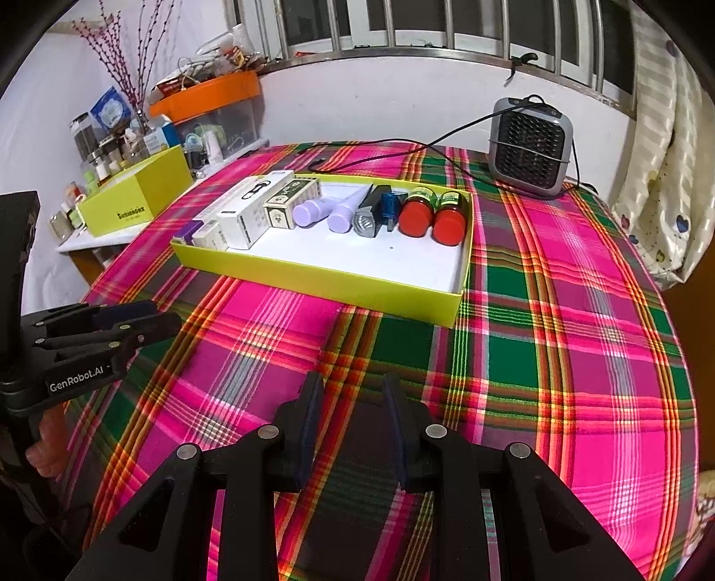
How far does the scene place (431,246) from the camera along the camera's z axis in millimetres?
237

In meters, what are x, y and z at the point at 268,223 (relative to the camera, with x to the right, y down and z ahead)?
(-0.092, -0.089, 0.273)

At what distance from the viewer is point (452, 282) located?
8.17 inches

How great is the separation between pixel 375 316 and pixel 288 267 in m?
0.071

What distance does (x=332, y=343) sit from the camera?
0.599ft

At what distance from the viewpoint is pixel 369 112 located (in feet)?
1.894

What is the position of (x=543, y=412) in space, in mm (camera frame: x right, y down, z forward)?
(116, 65, 133)

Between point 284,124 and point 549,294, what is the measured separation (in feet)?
2.525

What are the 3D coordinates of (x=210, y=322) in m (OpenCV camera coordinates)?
(-0.119, 0.013, 0.205)

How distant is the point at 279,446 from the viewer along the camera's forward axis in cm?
7.3

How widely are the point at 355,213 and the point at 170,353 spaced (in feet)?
0.658

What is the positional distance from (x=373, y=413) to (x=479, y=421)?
0.204 ft

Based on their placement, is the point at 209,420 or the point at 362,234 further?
the point at 362,234

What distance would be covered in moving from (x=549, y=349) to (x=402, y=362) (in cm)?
11.0

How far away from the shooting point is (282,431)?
77mm

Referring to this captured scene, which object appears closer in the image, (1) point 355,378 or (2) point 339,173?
(1) point 355,378

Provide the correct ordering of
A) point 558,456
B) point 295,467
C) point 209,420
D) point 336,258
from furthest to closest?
1. point 336,258
2. point 209,420
3. point 558,456
4. point 295,467

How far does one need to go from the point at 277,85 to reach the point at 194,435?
80.7 cm

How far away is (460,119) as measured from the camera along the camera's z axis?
530 mm

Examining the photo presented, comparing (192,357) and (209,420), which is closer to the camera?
(209,420)

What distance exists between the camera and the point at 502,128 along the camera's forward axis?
0.277 m

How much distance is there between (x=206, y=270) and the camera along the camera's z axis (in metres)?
0.247

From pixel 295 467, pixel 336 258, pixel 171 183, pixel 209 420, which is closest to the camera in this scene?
pixel 295 467
